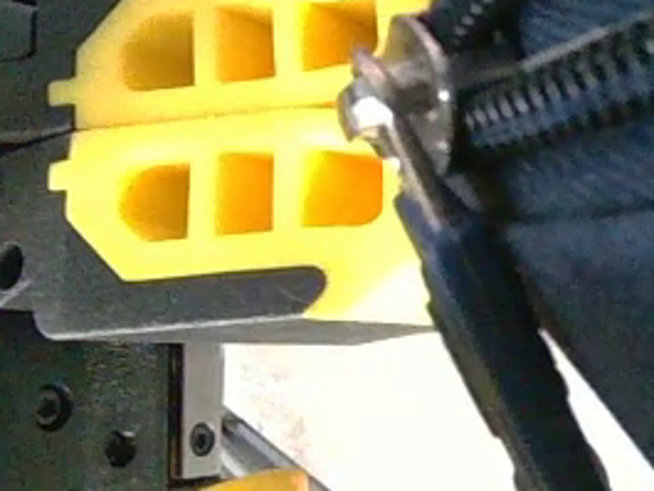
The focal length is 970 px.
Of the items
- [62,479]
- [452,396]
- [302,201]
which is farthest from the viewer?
[452,396]

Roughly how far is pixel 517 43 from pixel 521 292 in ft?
0.072

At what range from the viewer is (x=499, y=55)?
85mm

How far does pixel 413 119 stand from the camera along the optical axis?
9.0cm

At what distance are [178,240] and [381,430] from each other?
354mm

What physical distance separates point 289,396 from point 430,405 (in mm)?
182

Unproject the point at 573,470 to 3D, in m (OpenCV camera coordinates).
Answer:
(0.020, 0.018, 0.078)

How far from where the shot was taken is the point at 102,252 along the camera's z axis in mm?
125

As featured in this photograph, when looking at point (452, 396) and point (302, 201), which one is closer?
point (302, 201)

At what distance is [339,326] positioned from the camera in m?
0.119

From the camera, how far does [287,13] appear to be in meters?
0.122

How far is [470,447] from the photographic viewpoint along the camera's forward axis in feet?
1.261

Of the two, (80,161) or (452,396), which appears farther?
(452,396)

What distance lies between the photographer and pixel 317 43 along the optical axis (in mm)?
122

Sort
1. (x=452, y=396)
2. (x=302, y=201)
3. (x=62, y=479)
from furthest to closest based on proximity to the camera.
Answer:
(x=452, y=396) → (x=62, y=479) → (x=302, y=201)

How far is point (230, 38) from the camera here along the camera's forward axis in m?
0.126

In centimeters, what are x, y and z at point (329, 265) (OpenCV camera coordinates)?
(0.1, 0.2, 11.5)

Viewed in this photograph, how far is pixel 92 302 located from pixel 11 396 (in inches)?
1.07

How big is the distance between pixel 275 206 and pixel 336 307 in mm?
15

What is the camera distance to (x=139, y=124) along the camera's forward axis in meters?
0.126

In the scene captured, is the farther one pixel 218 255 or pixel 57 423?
pixel 57 423

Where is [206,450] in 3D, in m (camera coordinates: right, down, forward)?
(-0.020, 0.035, 0.178)
